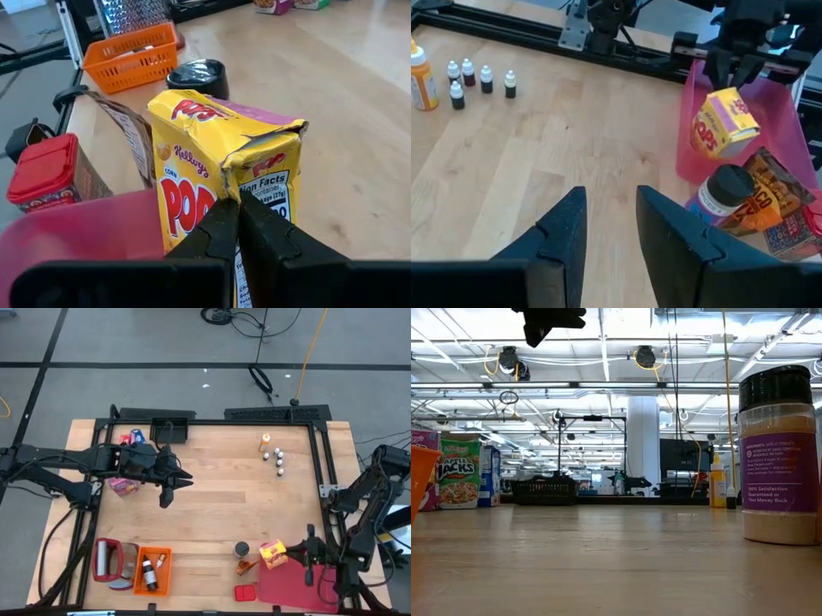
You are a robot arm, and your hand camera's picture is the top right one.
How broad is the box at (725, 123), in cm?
My estimate is 8.2 centimetres.
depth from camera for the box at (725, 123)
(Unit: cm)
It's about 37.9 centimetres away.
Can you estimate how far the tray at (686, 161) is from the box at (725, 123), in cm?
Looks like 8.3 centimetres.
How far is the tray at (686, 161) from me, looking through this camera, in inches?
I'd estimate 17.3 inches.
